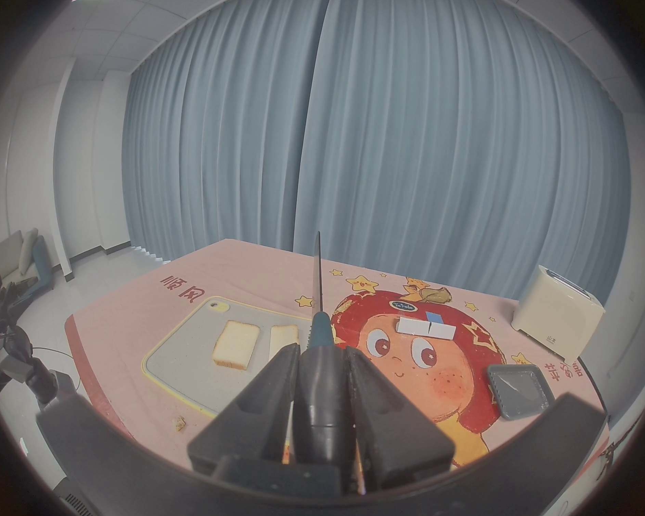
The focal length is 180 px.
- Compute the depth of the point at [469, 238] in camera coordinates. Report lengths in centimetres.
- 79.3 cm
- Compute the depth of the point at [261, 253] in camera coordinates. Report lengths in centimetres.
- 55.3 cm
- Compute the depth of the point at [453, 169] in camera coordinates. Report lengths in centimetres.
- 70.0 cm
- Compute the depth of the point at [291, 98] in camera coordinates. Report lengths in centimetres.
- 77.8 cm
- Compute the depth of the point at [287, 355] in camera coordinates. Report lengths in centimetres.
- 7.8 cm
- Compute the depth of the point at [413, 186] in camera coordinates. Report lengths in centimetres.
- 81.3 cm
